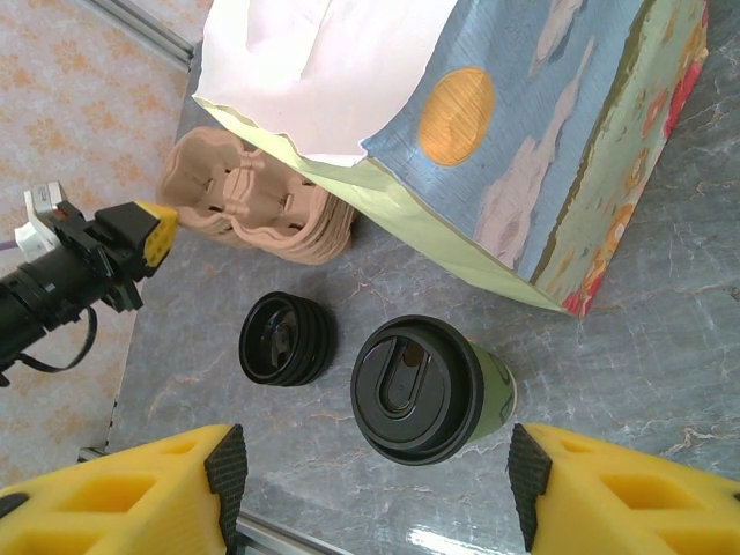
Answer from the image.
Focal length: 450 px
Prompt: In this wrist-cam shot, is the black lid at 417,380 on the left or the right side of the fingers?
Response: right

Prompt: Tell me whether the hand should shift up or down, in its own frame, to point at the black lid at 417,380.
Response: down

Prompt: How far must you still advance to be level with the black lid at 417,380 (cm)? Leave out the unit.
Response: 13.7

